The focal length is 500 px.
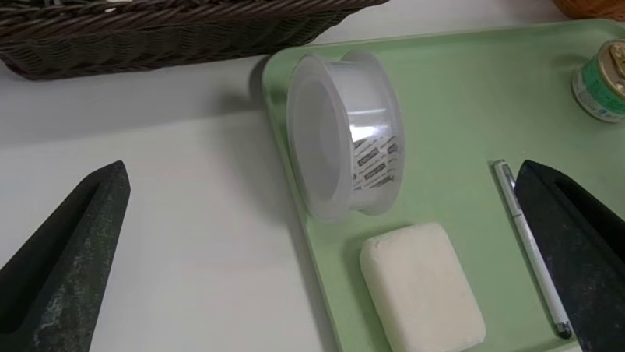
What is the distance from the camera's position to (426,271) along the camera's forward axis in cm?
33.0

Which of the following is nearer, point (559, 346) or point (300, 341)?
point (300, 341)

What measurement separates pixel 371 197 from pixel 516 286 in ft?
0.494

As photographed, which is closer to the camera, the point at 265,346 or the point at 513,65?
the point at 265,346

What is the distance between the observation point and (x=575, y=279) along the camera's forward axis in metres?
0.099

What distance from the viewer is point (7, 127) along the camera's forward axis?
1.081 feet

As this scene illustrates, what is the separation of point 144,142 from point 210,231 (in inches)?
3.17

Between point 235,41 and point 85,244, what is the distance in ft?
0.975

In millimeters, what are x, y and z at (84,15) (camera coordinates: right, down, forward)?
(-123, -86, 263)

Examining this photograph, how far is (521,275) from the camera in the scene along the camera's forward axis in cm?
37.9

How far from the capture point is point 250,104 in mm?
384

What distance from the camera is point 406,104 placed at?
1.373 ft

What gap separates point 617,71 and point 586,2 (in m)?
0.085

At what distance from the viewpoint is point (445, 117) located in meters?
0.422

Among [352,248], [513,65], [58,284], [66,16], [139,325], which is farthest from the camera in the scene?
[513,65]

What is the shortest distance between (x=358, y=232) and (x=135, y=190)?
6.20 inches

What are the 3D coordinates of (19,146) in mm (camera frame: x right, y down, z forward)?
(-199, -20, 326)

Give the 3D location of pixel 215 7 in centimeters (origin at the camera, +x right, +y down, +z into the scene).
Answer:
(-5.6, -9.8, 29.0)

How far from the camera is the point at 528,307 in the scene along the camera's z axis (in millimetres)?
370

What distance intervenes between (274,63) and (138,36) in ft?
0.377

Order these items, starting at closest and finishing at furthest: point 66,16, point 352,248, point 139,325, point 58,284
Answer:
point 58,284 < point 66,16 < point 139,325 < point 352,248

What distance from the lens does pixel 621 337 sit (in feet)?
0.280
